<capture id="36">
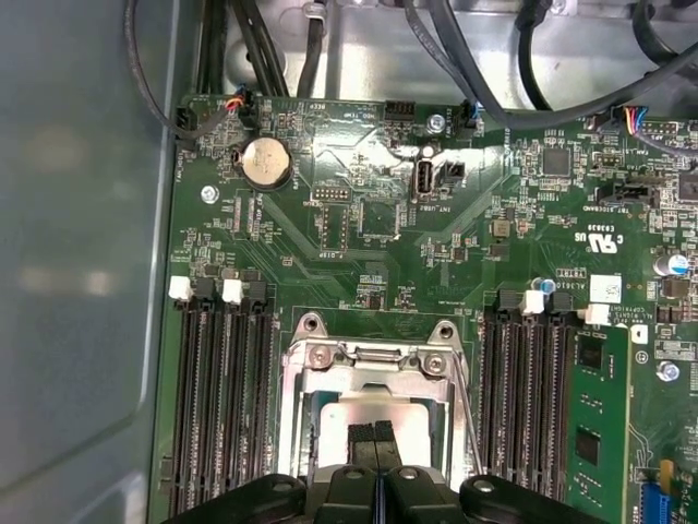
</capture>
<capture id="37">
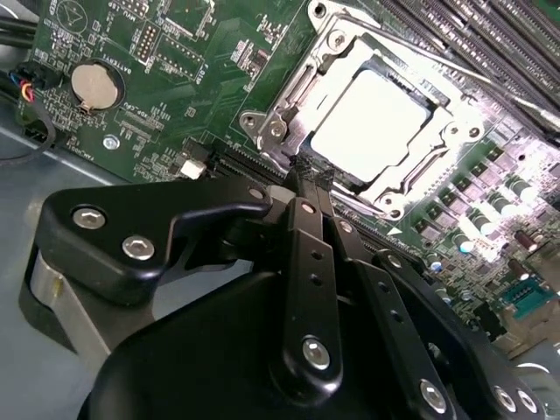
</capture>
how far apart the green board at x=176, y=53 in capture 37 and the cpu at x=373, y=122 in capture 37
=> 0.092 meters
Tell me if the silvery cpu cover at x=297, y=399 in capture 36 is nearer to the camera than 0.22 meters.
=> yes
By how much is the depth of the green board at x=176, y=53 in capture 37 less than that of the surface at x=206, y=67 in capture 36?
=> 0.050 meters
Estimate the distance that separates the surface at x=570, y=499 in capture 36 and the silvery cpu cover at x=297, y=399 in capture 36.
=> 0.113 meters
